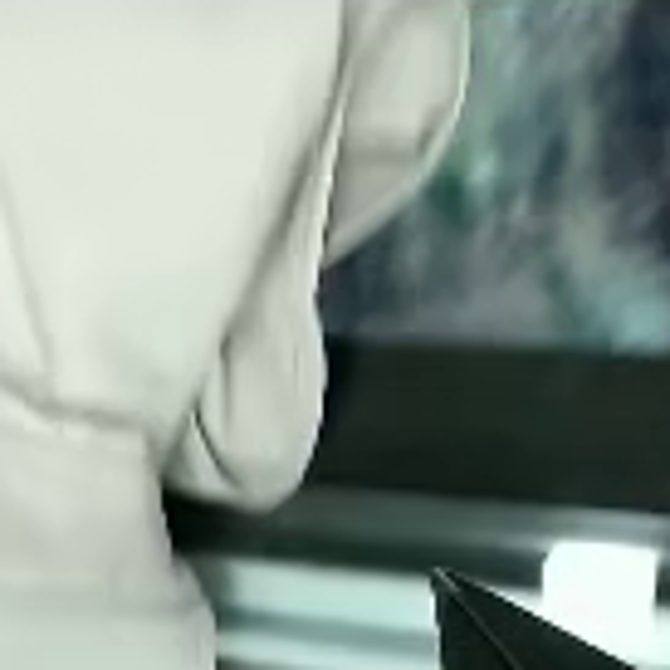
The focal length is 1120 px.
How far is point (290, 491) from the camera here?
0.906 ft

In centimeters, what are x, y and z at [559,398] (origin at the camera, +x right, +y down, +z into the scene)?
(4.8, 1.4, 24.8)

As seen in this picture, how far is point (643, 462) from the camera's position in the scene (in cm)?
24.7

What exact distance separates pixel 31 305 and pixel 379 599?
0.112 metres

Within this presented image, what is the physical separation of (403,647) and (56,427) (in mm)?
103

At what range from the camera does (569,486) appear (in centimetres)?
25.3

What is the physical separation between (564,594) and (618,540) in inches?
0.73

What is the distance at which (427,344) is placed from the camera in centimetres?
25.4

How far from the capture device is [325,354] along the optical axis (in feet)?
0.860

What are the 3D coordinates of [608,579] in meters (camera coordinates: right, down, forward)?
(0.061, 0.055, 0.258)

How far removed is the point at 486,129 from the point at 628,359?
55 millimetres

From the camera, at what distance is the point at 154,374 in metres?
0.262

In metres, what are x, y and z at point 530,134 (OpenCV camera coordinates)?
(0.038, -0.039, 0.238)

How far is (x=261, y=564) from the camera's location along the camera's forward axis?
0.285 m

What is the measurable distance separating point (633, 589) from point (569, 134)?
0.100 meters

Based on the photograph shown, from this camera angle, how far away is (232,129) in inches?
9.40

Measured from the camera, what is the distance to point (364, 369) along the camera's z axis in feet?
0.855
